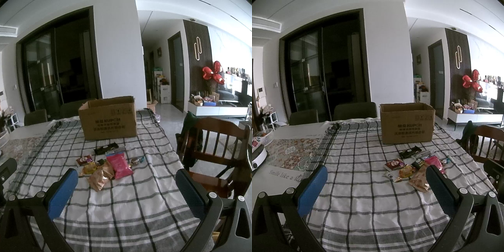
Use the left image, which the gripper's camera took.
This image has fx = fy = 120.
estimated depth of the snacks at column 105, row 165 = 0.3 metres
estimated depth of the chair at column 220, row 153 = 1.3 metres
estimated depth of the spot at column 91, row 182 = 0.3 metres
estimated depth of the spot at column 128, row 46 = 1.3 metres
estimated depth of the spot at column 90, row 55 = 1.4 metres
